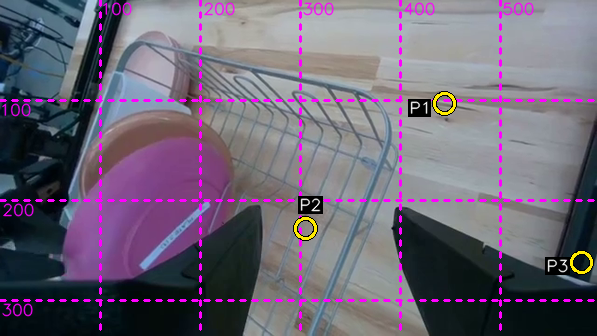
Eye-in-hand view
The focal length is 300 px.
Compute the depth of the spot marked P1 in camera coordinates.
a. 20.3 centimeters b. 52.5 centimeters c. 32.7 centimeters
c. 32.7 centimeters

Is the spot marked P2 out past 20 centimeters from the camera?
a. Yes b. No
a. Yes

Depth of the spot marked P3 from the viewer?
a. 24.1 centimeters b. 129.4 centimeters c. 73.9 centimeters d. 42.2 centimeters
a. 24.1 centimeters

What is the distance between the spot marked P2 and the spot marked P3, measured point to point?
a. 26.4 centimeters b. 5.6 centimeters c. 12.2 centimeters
a. 26.4 centimeters

